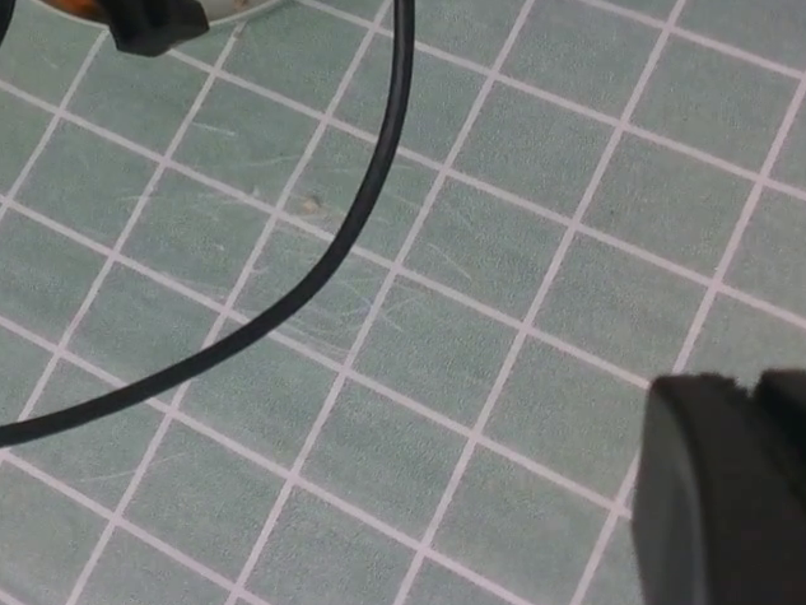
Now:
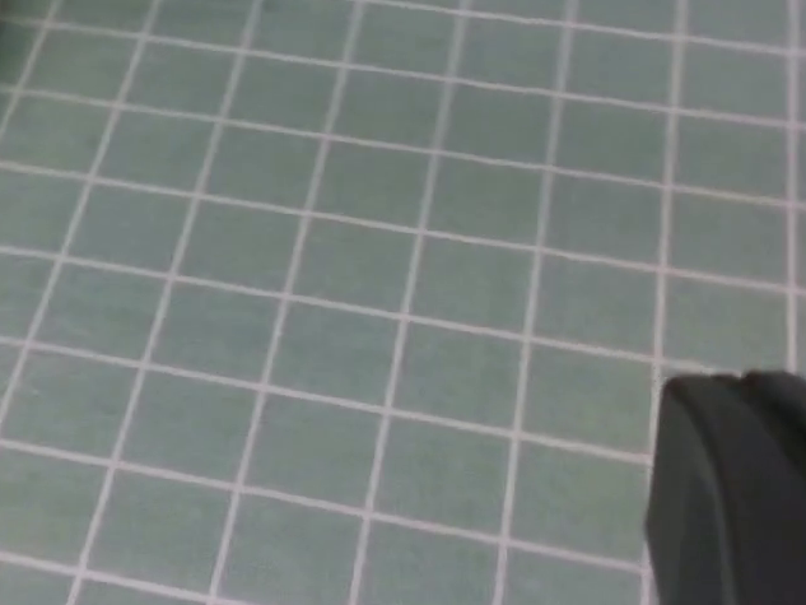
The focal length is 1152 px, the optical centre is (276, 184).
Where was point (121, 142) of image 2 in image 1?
[536, 32]
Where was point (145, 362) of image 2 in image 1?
[527, 325]
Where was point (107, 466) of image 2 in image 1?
[467, 437]
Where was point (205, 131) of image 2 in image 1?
[646, 40]
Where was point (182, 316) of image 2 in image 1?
[580, 278]
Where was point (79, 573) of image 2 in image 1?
[417, 547]
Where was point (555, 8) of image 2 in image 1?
out of view
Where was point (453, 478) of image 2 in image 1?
out of view
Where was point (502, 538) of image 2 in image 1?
out of view
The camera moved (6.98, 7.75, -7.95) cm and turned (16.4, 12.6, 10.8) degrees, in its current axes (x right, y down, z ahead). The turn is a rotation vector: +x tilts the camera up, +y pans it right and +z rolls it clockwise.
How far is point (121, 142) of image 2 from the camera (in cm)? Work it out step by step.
In image 1: (536, 32)
Lens distortion: small
Corrected for the turn = (536, 32) rotated by (-16.4, -12.6, -10.8) degrees = (277, 342)
Disparity in y = 342 - 142 = 200 px
Pixels from centre = 342 - 184 = 158 px
Depth = (focal length × move down - pixels from centre × move ahead) / disparity = (1152 × 7.75 - 158 × (-7.95)) / 200 = (8928 - (-1256.1)) / 200 = 10184.1 / 200 = 50.9 cm
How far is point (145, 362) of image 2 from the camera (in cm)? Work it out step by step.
In image 1: (527, 325)
Lens distortion: small
Corrected for the turn = (527, 325) rotated by (-16.4, -12.6, -10.8) degrees = (334, 643)
Disparity in y = 643 - 362 = 281 px
Pixels from centre = 643 - 184 = 459 px
Depth = (focal length × move down - pixels from centre × move ahead) / disparity = (1152 × 7.75 - 459 × (-7.95)) / 281 = (8928 - (-3649.05)) / 281 = 12577.05 / 281 = 44.8 cm
